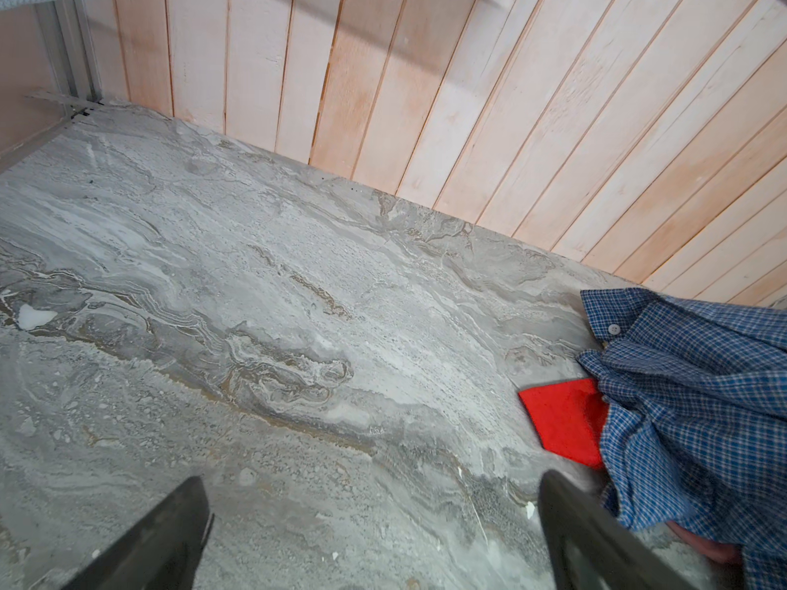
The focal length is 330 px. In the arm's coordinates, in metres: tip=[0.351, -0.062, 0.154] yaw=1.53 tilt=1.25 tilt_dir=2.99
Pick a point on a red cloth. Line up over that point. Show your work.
Red cloth: pixel (568, 408)
Going straight down, the gripper lands at: (292, 570)
Offset right in the image ≈ 0.251 m
Offset up in the image ≈ 0.124 m
Image right, in the arm's axes = (cos(yaw), sin(yaw)) = (cos(1.53), sin(1.53)) = (0.041, 0.999)
Image up, in the arm's axes = (-sin(yaw), cos(yaw)) = (-0.999, 0.041)
Move = offset right · image right + offset up · image up = 0.251 · (0.041, 0.999) + 0.124 · (-0.999, 0.041) = (-0.114, 0.256) m
New position = tip + move = (0.351, -0.062) + (-0.114, 0.256) = (0.237, 0.194) m
Length of the move = √((-0.114)² + 0.256²) = 0.280 m
Already lined up (within 0.02 m)? 0.280 ≥ 0.02, so no
